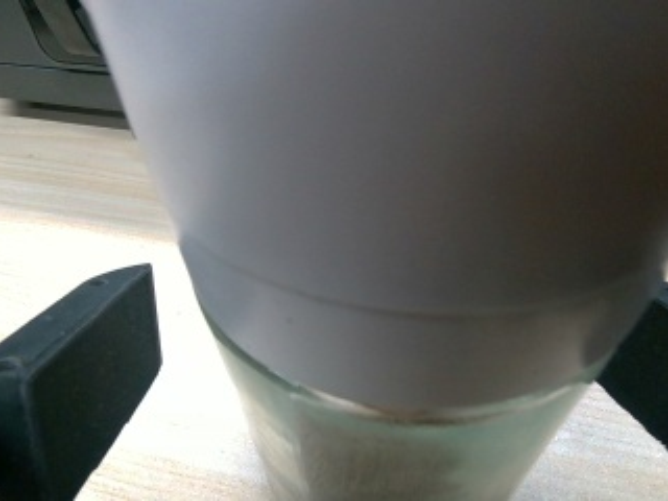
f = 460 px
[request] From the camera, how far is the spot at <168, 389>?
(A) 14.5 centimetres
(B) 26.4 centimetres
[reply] A
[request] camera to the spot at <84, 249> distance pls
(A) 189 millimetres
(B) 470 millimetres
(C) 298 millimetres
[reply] A
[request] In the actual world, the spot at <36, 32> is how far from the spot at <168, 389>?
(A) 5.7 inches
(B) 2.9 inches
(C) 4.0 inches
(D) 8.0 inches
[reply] D
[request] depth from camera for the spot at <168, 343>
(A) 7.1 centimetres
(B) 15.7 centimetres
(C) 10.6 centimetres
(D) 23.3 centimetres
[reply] B
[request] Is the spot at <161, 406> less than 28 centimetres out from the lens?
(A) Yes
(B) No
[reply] A
